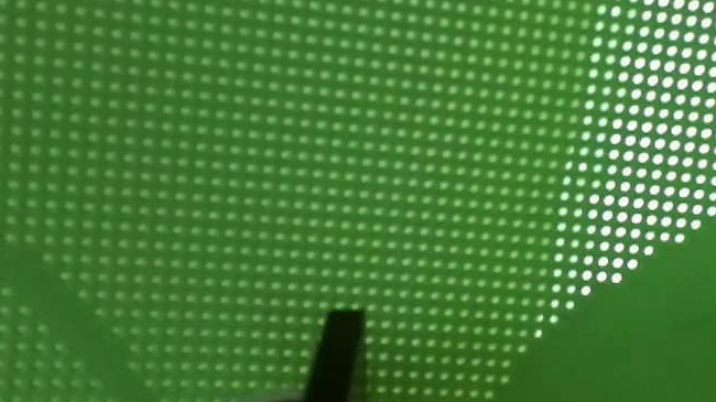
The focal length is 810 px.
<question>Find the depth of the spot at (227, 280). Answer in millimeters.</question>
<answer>162 mm</answer>
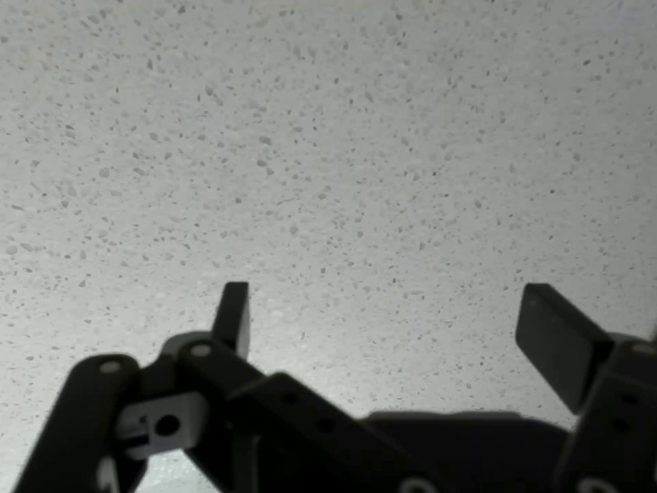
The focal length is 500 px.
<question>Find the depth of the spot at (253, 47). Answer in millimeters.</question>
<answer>218 mm</answer>
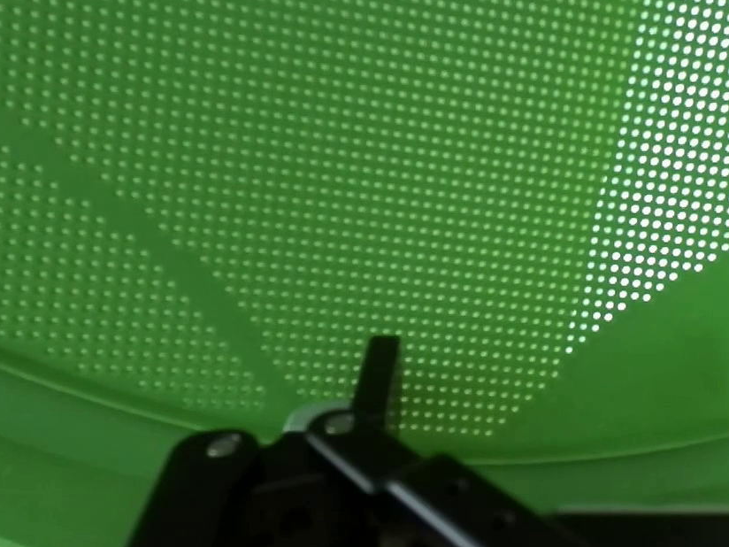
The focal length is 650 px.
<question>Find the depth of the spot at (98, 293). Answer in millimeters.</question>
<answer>159 mm</answer>
